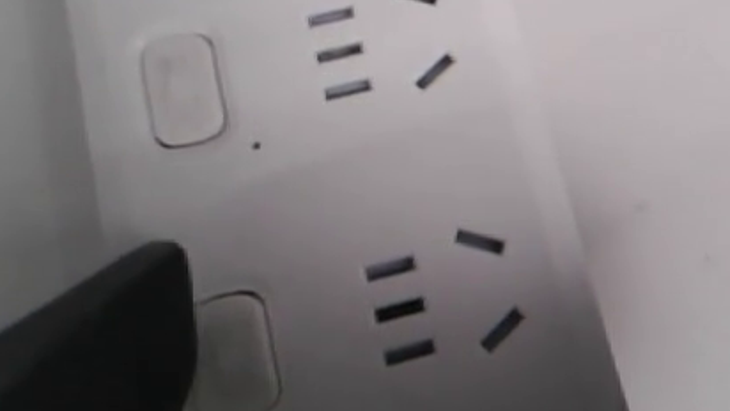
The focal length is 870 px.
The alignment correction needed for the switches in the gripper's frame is 4 centimetres left and 1 centimetre down.
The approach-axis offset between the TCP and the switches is 1 centimetre.
